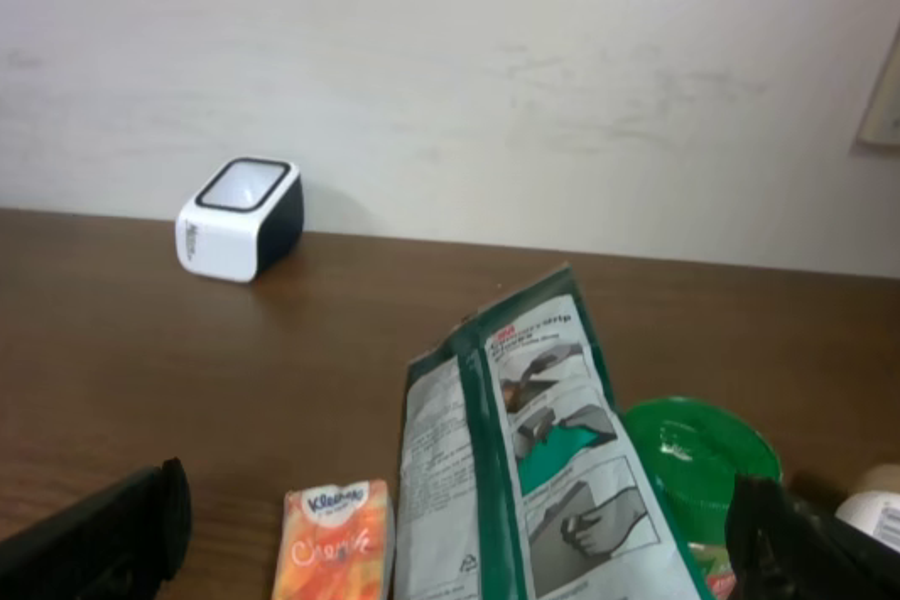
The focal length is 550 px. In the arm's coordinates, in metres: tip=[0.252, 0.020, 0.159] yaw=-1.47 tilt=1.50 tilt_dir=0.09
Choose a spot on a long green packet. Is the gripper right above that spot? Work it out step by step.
Long green packet: pixel (536, 529)
Spot straight below the gripper: below the picture
Offset right in the picture ≈ 0.040 m
Offset up in the picture ≈ 0.085 m
Picture right, in the arm's axes = (cos(yaw), sin(yaw)) = (cos(-1.47), sin(-1.47)) = (0.101, -0.995)
Picture up, in the arm's axes = (-sin(yaw), cos(yaw)) = (0.995, 0.101)
Move = offset right * picture right + offset up * picture up = 0.040 * (0.101, -0.995) + 0.085 * (0.995, 0.101) = (0.089, -0.031) m
Target = tip + move = (0.252, 0.020) + (0.089, -0.031) = (0.341, -0.011) m
Distance to move = sqrt(0.089^2 + (-0.031)^2) = 0.094 m
Lined up (within 0.02 m)? 0.094 >= 0.02, so no
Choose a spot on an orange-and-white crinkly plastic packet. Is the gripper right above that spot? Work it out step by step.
Orange-and-white crinkly plastic packet: pixel (336, 551)
Spot straight below the gripper: below the picture
Offset right in the picture ≈ -0.047 m
Offset up in the picture ≈ 0.100 m
Picture right, in the arm's axes = (cos(yaw), sin(yaw)) = (cos(-1.47), sin(-1.47)) = (0.101, -0.995)
Picture up, in the arm's axes = (-sin(yaw), cos(yaw)) = (0.995, 0.101)
Move = offset right * picture right + offset up * picture up = -0.047 * (0.101, -0.995) + 0.100 * (0.995, 0.101) = (0.095, 0.057) m
Target = tip + move = (0.252, 0.020) + (0.095, 0.057) = (0.347, 0.077) m
Distance to move = sqrt(0.095^2 + 0.057^2) = 0.111 m
Lined up (within 0.02 m)? 0.111 >= 0.02, so no
